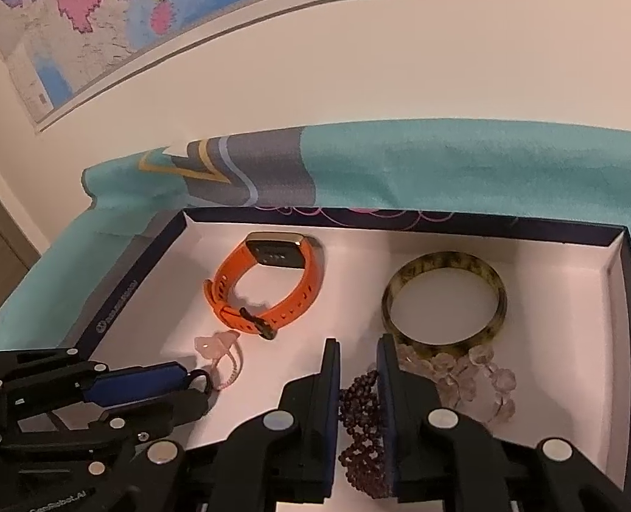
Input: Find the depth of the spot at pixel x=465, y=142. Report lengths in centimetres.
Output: That's 21.5 cm.
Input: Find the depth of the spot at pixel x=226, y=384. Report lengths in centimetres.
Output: That's 18.5 cm.
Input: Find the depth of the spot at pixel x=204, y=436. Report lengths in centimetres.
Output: That's 16.8 cm.
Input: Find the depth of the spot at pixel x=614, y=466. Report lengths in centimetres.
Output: That's 8.7 cm.
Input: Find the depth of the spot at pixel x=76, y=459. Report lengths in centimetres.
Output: That's 10.8 cm.
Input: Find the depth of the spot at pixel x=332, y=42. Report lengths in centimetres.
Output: That's 22.6 cm.
